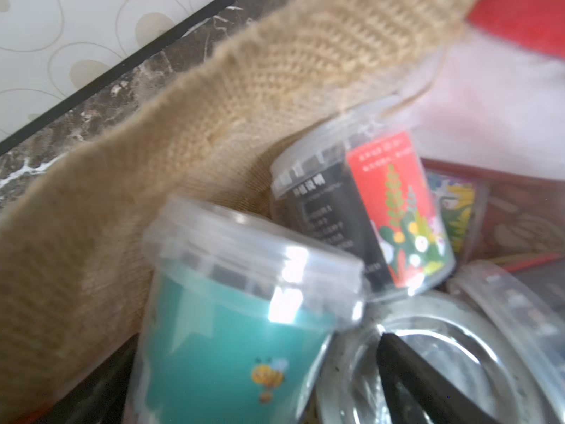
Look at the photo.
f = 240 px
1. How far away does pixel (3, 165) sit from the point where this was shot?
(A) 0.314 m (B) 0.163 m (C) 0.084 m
A
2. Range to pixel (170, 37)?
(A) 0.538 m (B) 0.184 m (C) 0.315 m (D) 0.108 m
C
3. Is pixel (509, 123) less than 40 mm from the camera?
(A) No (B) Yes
A
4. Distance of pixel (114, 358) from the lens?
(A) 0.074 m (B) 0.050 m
A
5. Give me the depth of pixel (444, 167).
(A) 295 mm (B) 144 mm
B
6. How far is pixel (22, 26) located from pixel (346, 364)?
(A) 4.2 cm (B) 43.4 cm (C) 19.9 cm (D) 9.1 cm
B
